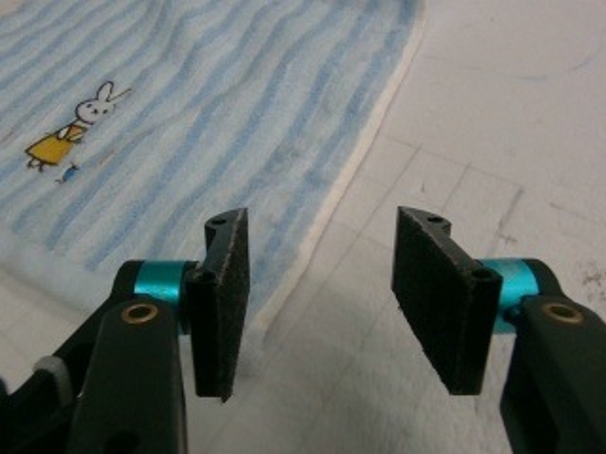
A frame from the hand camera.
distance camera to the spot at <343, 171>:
0.16 m
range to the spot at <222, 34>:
0.22 m
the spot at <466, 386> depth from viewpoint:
0.08 m
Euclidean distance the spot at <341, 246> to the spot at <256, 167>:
0.05 m
